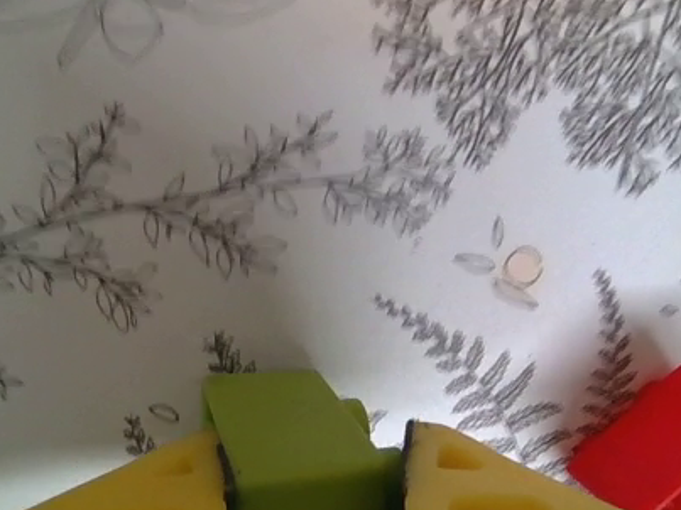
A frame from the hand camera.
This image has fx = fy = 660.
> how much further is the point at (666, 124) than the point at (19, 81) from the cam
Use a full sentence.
The point at (666, 124) sits deeper in the scene than the point at (19, 81), by 3.0 cm.
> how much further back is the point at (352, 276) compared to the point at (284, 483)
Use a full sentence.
The front-to-back separation from the point at (284, 483) back to the point at (352, 276) is 3.6 cm.
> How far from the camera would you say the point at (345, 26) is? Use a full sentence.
From where the picture was taken, the point at (345, 26) is about 10.5 cm away.
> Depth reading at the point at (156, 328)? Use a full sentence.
The photo places the point at (156, 328) at a depth of 10.7 cm.
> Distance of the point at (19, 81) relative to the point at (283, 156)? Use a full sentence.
The direct distance between the point at (283, 156) and the point at (19, 81) works out to 4.2 cm.
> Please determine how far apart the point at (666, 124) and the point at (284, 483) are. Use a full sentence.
distance from the point at (666, 124) to the point at (284, 483) is roughly 9.6 cm
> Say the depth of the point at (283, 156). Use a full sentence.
The point at (283, 156) has a depth from the camera of 10.7 cm.
